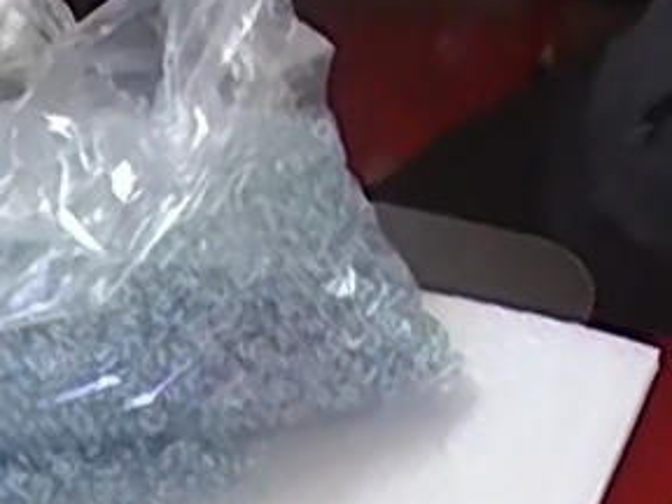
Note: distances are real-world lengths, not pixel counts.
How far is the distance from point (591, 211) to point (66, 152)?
53.2cm

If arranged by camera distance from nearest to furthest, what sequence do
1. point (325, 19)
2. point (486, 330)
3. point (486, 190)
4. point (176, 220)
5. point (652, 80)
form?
point (176, 220) < point (486, 330) < point (652, 80) < point (486, 190) < point (325, 19)

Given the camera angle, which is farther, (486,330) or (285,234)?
(486,330)

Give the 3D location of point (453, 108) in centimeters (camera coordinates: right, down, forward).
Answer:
(9.8, -12.0, 115.2)

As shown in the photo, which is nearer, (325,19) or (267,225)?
(267,225)

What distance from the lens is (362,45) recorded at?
117.7 centimetres

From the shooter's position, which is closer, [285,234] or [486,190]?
[285,234]

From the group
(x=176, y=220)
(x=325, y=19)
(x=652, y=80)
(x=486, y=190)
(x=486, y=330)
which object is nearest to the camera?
(x=176, y=220)

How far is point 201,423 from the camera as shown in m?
0.379

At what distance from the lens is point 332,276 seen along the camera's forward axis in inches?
14.98

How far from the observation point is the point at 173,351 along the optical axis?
369mm

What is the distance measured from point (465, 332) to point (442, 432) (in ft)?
0.142

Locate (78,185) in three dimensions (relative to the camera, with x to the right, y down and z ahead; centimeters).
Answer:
(-6.9, -1.8, 35.7)

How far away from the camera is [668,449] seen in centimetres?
100.8

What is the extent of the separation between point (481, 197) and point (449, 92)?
0.869ft

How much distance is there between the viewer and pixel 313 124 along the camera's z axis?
40.8 cm

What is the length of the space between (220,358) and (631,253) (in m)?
0.526

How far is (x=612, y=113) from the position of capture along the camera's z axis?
798 millimetres

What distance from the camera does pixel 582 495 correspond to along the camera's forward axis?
377 mm

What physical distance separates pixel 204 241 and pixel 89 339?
4.1 cm

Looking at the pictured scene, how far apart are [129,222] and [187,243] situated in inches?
0.66

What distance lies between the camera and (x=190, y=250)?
36.5cm

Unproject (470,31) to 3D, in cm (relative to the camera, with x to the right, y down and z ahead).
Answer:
(10.1, -16.8, 105.1)
